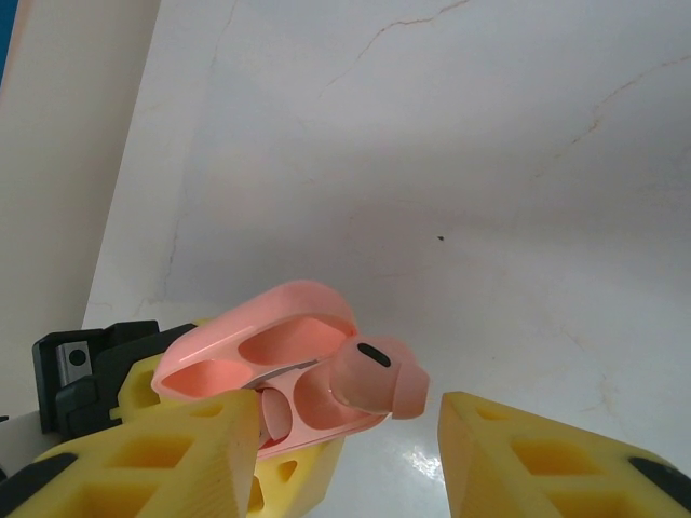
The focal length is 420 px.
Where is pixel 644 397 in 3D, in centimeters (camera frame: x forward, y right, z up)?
(16.6, 12.0, -5.6)

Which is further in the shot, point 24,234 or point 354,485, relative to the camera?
point 24,234

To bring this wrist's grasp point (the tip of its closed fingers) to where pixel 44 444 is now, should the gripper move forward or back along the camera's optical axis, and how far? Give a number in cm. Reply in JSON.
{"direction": "forward", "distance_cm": 5.1}

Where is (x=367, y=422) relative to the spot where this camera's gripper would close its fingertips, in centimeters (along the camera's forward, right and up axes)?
(0.5, 0.4, -0.5)

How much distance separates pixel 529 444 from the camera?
0.069m

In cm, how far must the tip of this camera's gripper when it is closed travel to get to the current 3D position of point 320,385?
1.6

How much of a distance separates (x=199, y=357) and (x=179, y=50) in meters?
0.494

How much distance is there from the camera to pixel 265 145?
0.353 meters

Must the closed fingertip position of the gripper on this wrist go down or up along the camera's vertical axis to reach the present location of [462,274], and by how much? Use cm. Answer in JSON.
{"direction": "up", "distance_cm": 2.5}

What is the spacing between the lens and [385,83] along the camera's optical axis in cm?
27.5

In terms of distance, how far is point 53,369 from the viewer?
0.153 m

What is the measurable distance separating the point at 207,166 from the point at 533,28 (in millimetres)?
300

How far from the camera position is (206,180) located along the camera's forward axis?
0.406 metres

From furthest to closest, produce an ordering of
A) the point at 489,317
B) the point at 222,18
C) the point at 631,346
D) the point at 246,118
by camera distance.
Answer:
the point at 222,18
the point at 246,118
the point at 489,317
the point at 631,346

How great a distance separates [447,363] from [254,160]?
0.234 meters

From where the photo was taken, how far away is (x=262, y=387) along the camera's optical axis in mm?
113

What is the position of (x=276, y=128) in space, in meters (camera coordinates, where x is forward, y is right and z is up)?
(0.344, -0.053, 0.105)

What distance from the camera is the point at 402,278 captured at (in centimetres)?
24.7

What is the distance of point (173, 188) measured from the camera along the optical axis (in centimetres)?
44.9

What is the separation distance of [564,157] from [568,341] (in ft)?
0.280

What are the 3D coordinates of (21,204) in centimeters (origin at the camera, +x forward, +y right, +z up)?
(54.4, -41.7, 6.8)

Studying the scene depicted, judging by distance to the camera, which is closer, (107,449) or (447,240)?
(107,449)

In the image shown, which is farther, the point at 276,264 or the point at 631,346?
the point at 276,264

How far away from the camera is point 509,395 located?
0.199m

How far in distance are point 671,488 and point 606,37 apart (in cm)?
20.5

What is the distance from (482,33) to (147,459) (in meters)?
0.253

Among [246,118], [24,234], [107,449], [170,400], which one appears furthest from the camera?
[24,234]
